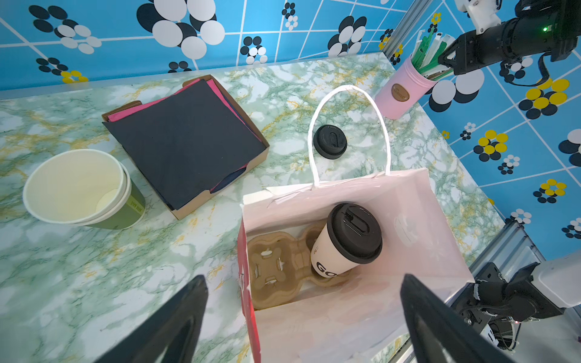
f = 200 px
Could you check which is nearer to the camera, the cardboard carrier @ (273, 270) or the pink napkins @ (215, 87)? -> the cardboard carrier
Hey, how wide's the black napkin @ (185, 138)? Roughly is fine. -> 18 cm
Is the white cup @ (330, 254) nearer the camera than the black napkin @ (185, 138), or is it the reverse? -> the white cup
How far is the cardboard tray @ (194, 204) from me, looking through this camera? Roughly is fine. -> 34 cm
